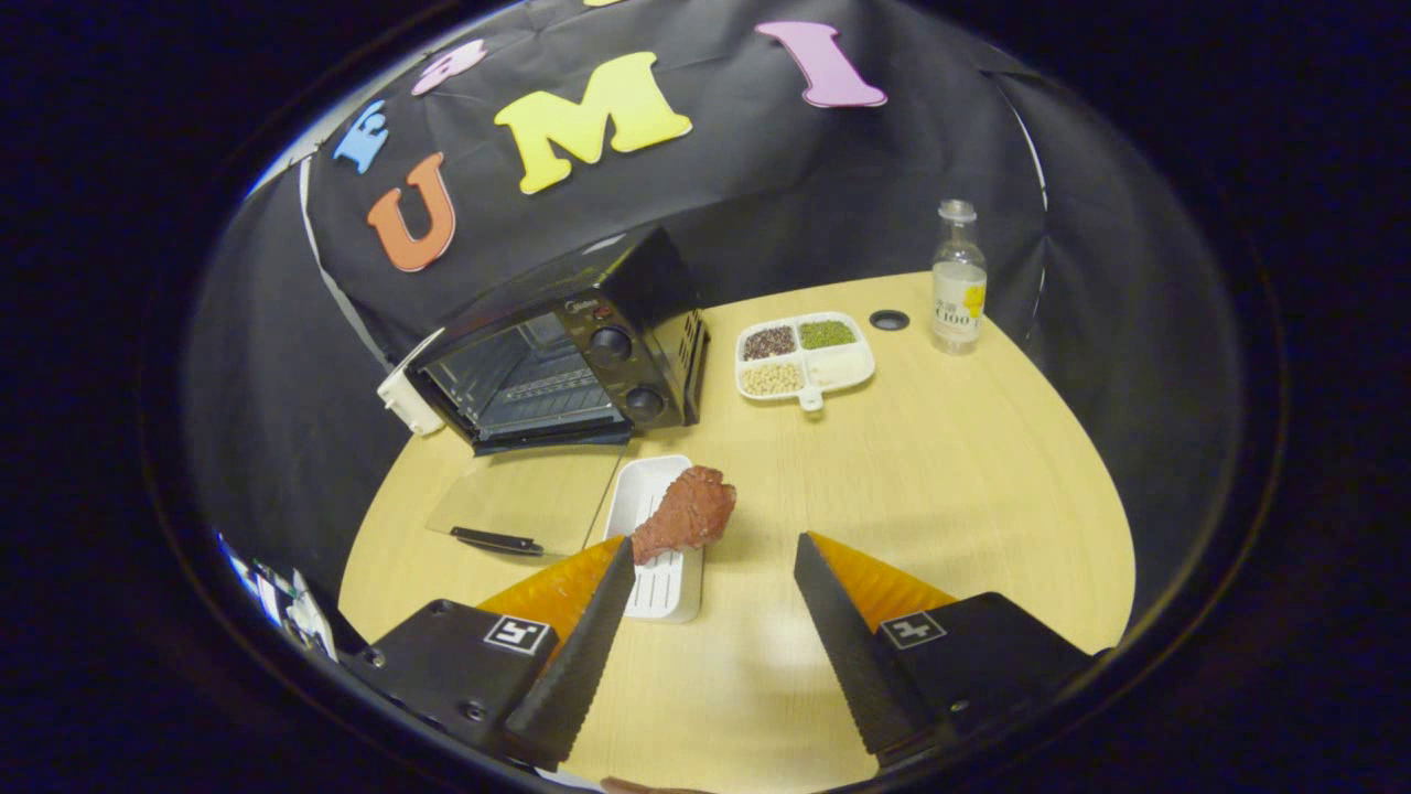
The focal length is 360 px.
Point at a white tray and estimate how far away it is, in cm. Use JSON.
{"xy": [854, 351], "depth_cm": 38.9}
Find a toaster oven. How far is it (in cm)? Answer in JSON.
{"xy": [560, 365], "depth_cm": 51.4}
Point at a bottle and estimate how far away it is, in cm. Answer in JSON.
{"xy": [957, 271], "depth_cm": 28.3}
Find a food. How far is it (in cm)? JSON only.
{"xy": [688, 519], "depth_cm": 20.4}
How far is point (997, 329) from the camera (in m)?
0.360
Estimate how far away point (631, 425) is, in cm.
37.2
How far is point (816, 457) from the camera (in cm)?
30.8
